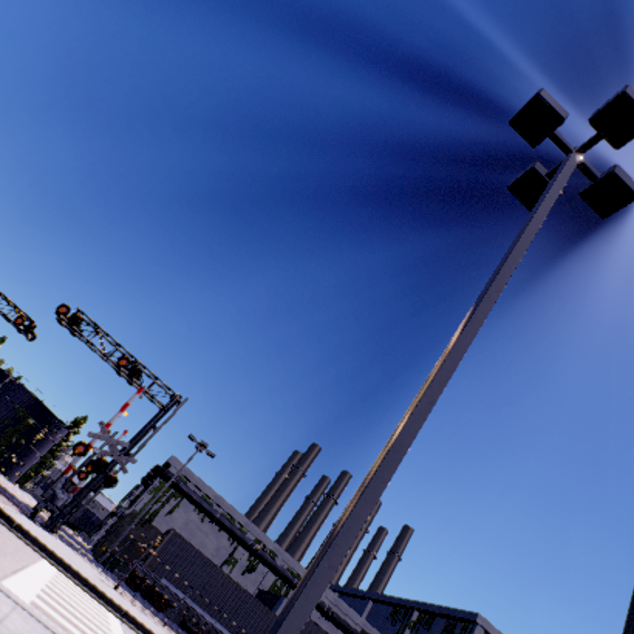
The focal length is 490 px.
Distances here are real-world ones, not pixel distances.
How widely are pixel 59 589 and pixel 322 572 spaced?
9.82 m

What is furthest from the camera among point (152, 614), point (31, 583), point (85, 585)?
point (152, 614)

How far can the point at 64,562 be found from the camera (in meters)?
14.9

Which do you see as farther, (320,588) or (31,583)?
(31,583)

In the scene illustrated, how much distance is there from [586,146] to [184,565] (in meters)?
30.8

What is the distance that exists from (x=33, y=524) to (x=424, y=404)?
2018cm

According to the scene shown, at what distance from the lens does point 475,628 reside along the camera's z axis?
4312 cm

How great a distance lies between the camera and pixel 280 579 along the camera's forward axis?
4685 cm

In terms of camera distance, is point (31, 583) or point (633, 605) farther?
point (31, 583)

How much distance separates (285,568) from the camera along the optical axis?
4837 cm

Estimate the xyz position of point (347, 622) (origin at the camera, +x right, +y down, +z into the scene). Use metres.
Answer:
(3.01, 30.67, 47.64)

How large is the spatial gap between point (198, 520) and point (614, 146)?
48143 millimetres

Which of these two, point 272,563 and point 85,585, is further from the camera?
point 272,563

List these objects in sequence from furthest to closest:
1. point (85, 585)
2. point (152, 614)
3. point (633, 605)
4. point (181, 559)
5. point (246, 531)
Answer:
point (246, 531) > point (181, 559) > point (152, 614) > point (85, 585) > point (633, 605)

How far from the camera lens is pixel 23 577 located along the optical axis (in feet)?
29.5

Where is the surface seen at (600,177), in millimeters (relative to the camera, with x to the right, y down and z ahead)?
(4842, -2342, 8526)

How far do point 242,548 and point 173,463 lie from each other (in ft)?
35.1

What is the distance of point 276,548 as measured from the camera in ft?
158

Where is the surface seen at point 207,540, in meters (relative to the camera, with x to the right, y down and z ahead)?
(-10.55, 21.85, 46.89)

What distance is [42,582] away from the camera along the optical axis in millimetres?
10149

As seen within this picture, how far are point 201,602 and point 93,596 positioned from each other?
17.3 meters

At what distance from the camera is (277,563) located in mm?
47158

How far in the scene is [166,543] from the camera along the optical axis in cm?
2978
